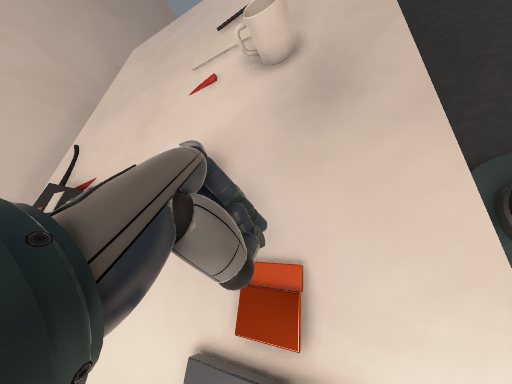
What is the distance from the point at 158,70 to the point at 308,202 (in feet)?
2.892

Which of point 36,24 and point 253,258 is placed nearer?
point 253,258

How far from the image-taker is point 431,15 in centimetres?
120.7

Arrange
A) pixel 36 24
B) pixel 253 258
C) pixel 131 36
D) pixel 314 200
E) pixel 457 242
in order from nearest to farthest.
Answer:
1. pixel 253 258
2. pixel 457 242
3. pixel 314 200
4. pixel 36 24
5. pixel 131 36

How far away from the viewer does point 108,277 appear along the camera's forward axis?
0.049m

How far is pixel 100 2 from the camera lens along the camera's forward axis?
115.9 centimetres

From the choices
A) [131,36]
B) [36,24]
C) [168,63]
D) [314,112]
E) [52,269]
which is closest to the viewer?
[52,269]

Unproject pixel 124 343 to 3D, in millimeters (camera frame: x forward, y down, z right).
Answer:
(282, 225, -195)

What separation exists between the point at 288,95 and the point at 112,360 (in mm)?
513

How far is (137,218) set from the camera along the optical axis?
0.060 metres

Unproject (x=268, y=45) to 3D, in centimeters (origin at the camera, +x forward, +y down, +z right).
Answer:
(38.5, -29.6, 2.5)

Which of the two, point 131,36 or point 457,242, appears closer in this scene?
point 457,242

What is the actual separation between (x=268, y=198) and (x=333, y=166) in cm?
9.9

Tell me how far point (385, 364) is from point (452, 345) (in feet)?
0.170

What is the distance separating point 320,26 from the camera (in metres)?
0.406

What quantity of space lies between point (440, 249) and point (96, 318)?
243mm

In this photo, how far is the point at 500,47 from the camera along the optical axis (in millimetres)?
938

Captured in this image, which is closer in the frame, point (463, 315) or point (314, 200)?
point (463, 315)

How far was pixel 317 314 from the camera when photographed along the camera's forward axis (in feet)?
0.633

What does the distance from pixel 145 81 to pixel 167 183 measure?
0.958 meters

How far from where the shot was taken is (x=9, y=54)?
2.672 feet

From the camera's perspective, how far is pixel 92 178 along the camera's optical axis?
1.992 feet

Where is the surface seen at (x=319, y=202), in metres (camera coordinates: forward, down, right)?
(0.242, 0.013, 0.081)
